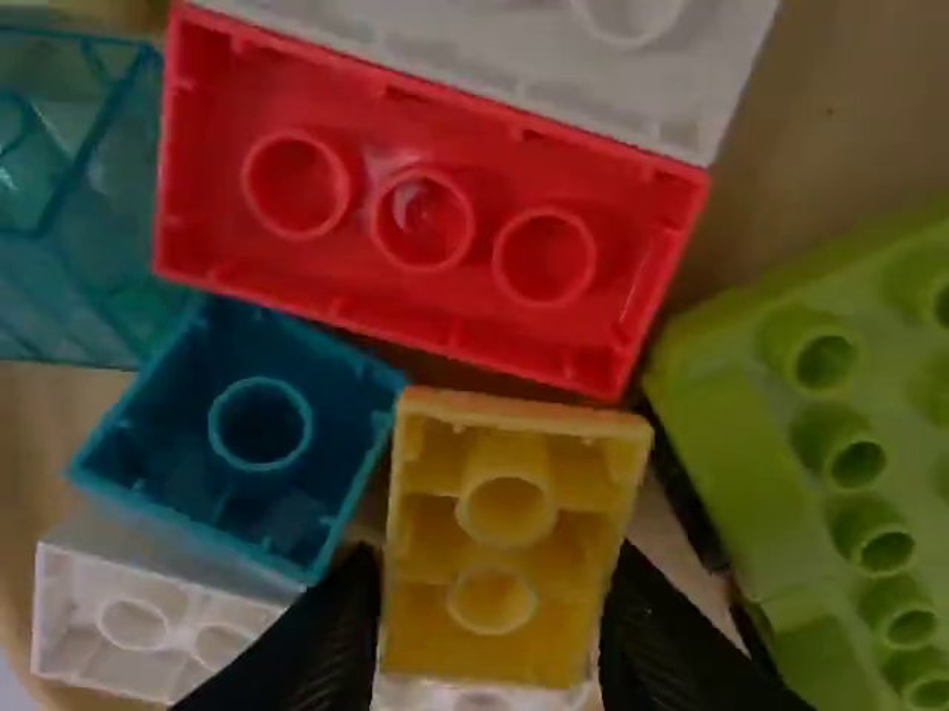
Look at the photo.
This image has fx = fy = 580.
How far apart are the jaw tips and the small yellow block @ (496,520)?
1.7cm
